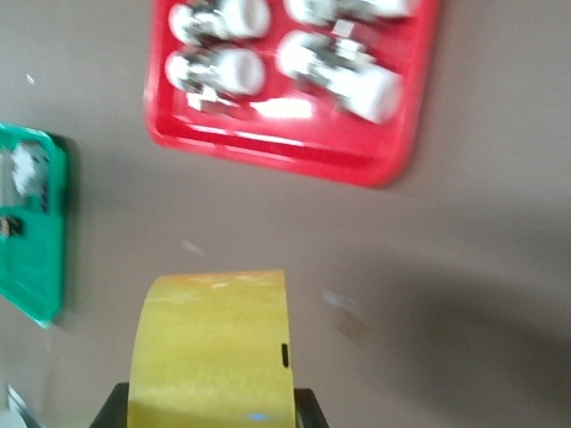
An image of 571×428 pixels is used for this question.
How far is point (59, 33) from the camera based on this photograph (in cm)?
73.6

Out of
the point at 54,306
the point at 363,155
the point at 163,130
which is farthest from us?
the point at 54,306

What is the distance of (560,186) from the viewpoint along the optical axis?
340 mm

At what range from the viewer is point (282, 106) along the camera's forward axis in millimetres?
474

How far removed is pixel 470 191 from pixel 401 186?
5.6 cm

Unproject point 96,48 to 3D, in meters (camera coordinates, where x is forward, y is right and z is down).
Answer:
(0.676, -0.272, -0.238)

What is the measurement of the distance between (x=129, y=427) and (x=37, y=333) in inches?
34.09

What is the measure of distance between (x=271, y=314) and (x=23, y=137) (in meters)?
0.787

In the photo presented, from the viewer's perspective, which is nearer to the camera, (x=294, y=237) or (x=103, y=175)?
(x=294, y=237)

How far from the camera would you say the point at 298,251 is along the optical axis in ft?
1.572

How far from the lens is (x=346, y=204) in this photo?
0.442m

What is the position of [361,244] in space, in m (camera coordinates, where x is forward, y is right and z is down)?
(0.436, 0.068, 0.028)

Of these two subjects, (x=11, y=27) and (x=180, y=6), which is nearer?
(x=180, y=6)

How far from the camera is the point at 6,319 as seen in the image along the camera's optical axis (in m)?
0.952

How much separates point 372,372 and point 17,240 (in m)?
0.742

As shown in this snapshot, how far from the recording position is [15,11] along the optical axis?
82.4 centimetres

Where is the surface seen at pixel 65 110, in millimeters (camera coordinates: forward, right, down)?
(739, -349, -165)

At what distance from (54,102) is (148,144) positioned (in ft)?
0.855

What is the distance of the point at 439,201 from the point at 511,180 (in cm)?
5.4

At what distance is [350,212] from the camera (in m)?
0.441

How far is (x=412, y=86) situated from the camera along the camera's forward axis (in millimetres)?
370

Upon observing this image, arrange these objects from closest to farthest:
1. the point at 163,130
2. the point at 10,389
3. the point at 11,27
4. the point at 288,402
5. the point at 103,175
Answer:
the point at 288,402
the point at 163,130
the point at 103,175
the point at 11,27
the point at 10,389

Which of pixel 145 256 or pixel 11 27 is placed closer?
pixel 145 256
